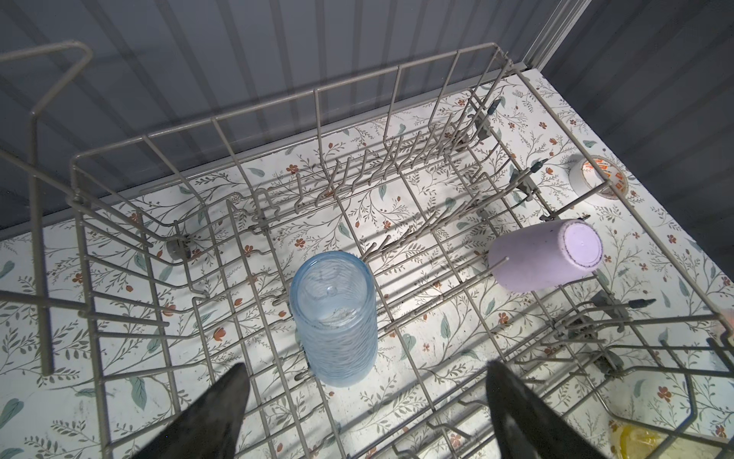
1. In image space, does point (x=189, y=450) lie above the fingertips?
No.
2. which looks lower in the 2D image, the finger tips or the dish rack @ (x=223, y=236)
In the 2D image, the finger tips appear lower than the dish rack @ (x=223, y=236).
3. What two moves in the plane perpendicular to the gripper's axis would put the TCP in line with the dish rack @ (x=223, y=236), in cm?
The gripper should go 21.1 cm to the left and 9.2 cm down.
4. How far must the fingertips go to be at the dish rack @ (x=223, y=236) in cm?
Something like 36.3 cm.
